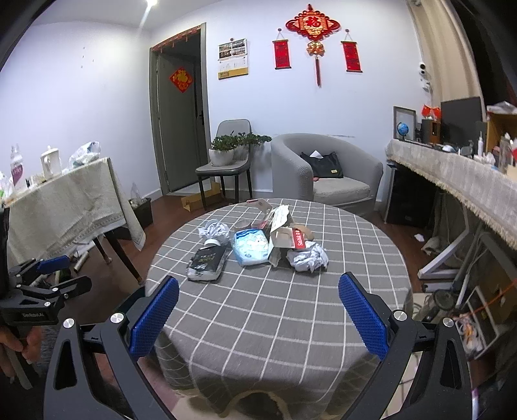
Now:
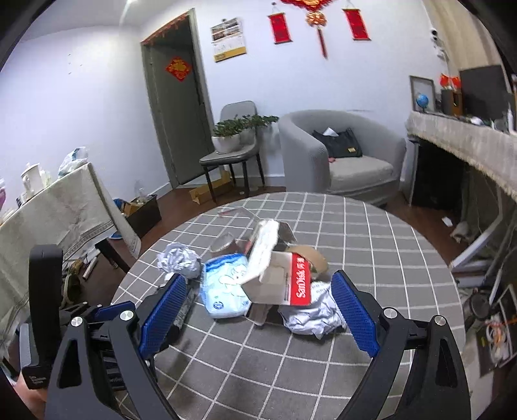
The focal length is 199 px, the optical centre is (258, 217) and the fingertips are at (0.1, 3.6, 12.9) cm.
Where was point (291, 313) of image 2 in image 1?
[294, 256]
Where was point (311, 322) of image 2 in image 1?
[307, 259]
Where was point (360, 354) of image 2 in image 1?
[338, 285]
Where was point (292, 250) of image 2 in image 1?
[292, 227]
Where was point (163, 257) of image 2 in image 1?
[202, 229]
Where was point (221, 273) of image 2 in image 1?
[247, 238]
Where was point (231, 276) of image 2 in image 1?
[254, 240]
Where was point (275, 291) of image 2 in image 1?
[285, 242]
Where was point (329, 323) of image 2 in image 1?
[316, 259]
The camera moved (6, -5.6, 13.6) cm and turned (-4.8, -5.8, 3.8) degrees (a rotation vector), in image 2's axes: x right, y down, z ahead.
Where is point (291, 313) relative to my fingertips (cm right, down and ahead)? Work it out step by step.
In image 1: (294, 256)
Lens distortion: too large to triangulate
Estimated depth ≈ 15.9 cm
Right of the camera ≈ 2.9 cm
Down from the camera ≈ 8.4 cm
From the fingertips = (right, down, depth) - fingertips = (2.9, 8.4, 15.9) - (0.1, 3.6, 12.9) = (2.8, 4.8, 3.0) cm
Is that point where the fingertips would close? no
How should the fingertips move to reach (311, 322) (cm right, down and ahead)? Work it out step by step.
In image 1: (307, 259)
Lens distortion: too large to triangulate
Estimated depth ≈ 14.6 cm
Right of the camera ≈ 4.4 cm
Down from the camera ≈ 8.8 cm
From the fingertips = (right, down, depth) - fingertips = (4.4, 8.8, 14.6) - (0.1, 3.6, 12.9) = (4.3, 5.2, 1.7) cm
Is that point where the fingertips would close? no
